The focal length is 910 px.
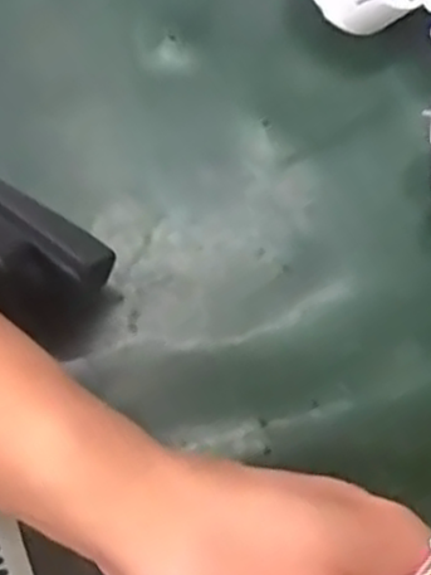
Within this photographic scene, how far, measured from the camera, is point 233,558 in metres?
0.23

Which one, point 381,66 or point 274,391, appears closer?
point 274,391

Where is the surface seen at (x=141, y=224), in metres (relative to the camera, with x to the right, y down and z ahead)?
(-0.029, -0.024, 0.357)

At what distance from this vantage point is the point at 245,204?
0.36 metres

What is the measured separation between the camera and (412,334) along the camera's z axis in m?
0.35

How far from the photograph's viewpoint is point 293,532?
0.778 ft

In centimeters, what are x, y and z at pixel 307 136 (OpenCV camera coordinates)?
(3.6, -5.9, 37.1)

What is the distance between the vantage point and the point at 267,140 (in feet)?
1.20

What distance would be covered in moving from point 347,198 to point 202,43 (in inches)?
3.39

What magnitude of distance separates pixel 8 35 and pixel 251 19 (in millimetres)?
98

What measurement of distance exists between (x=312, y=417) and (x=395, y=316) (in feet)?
0.17

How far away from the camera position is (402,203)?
36.5 cm

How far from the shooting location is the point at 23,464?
24.2 centimetres

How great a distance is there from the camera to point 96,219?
35.9 centimetres

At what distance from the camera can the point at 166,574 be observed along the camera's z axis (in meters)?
0.23

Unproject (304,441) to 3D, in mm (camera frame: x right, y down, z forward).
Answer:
(32, 56, 327)

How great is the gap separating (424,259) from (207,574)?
17.3cm

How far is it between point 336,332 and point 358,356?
1.2cm

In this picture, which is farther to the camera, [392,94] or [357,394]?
[392,94]

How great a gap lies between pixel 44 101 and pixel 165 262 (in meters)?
0.08
